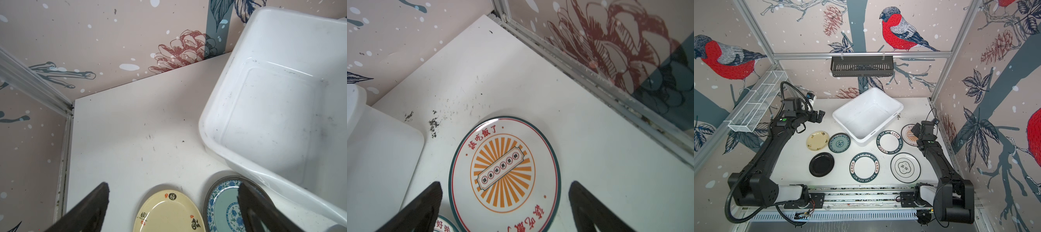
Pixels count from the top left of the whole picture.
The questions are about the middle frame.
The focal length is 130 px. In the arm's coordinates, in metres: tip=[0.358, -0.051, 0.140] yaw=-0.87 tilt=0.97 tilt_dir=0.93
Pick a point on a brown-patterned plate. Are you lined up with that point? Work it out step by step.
Brown-patterned plate: pixel (504, 159)
Where the gripper would land if lowered vertically: (531, 184)
Gap right in the image ≈ -0.041 m
Gap up in the image ≈ 0.036 m
Image right, in the arm's axes = (cos(yaw), sin(yaw)) = (cos(-0.87), sin(-0.87)) = (0.645, -0.764)
Image up, in the arm's axes = (-sin(yaw), cos(yaw)) = (0.764, 0.645)
Move = gap right * image right + gap up * image up = -0.041 * (0.645, -0.764) + 0.036 * (0.764, 0.645) = (0.001, 0.055) m
Goal = tip + move = (0.358, -0.051) + (0.001, 0.055) = (0.359, 0.004) m
Length of the move = sqrt(0.001^2 + 0.055^2) = 0.055 m
Lined up (within 0.02 m)? 0.055 >= 0.02, so no
